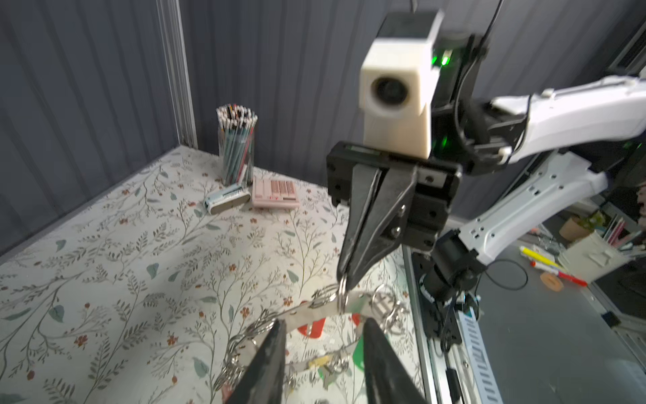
Compare the depth of the spot at pixel (252, 293) and the spot at pixel (110, 382); which is closer to the camera? the spot at pixel (110, 382)
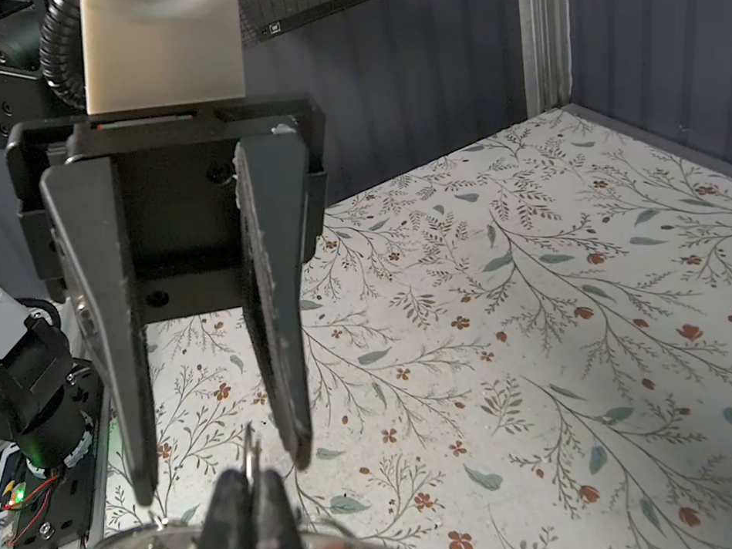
Compare the depth of the spot at pixel (99, 445) and the spot at pixel (471, 102); which is closer to the camera? the spot at pixel (99, 445)
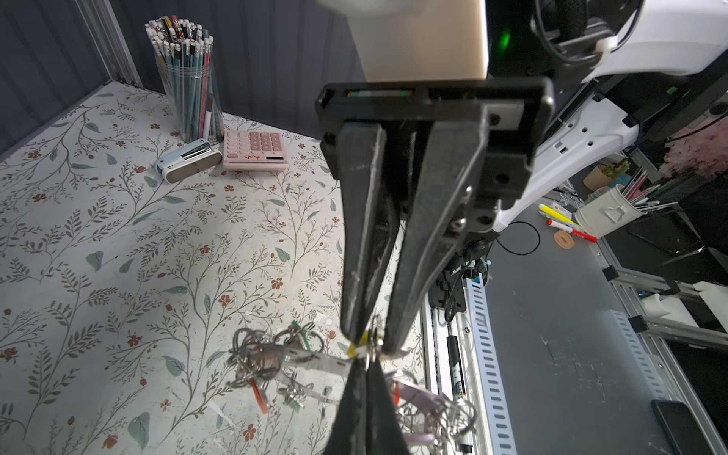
Compare the depth of the spot at pixel (171, 397) and the spot at pixel (83, 245); which is closer to the camera? the spot at pixel (171, 397)
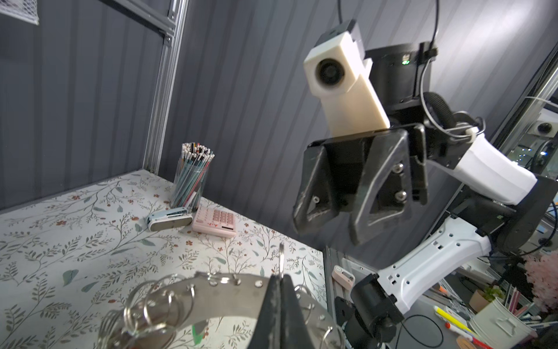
Compare the depth of the spot at pixel (270, 198) and the spot at pixel (305, 269); which is closer to the camera? the spot at pixel (305, 269)
